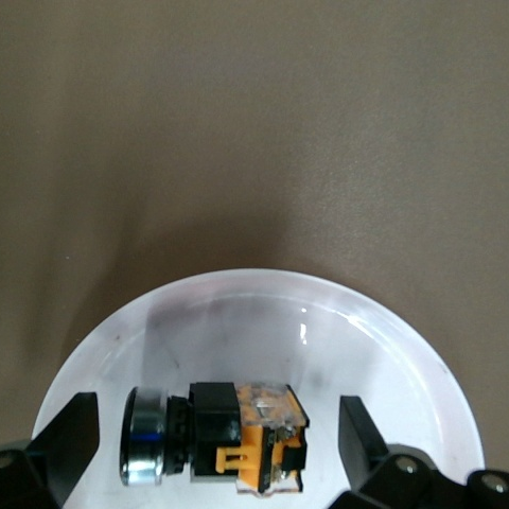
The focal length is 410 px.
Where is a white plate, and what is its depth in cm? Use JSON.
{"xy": [302, 331], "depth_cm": 17.3}
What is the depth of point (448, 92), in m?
0.169
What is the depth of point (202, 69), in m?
0.169
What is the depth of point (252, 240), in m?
0.176
